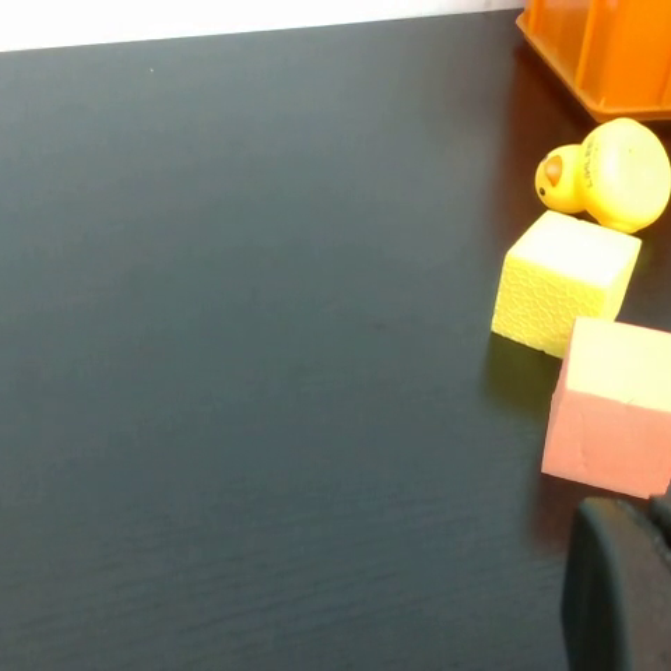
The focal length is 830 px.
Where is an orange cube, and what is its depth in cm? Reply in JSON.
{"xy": [618, 406], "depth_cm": 22.5}
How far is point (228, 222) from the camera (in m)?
0.35
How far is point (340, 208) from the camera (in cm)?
35.9
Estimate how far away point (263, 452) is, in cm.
25.5
